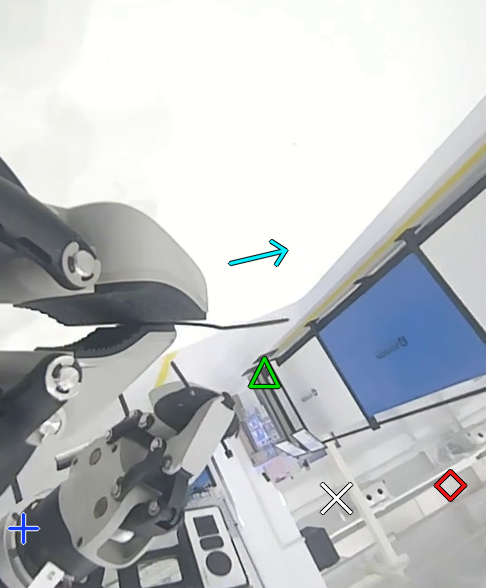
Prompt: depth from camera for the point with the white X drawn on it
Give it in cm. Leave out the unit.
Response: 425

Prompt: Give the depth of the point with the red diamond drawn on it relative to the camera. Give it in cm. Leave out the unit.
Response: 466

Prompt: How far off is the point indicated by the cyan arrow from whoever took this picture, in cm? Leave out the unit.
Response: 53

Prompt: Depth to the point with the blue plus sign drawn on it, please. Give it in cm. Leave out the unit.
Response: 23

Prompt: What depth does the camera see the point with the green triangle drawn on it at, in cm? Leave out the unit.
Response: 329

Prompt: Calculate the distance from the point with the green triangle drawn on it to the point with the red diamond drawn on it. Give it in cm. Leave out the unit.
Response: 286

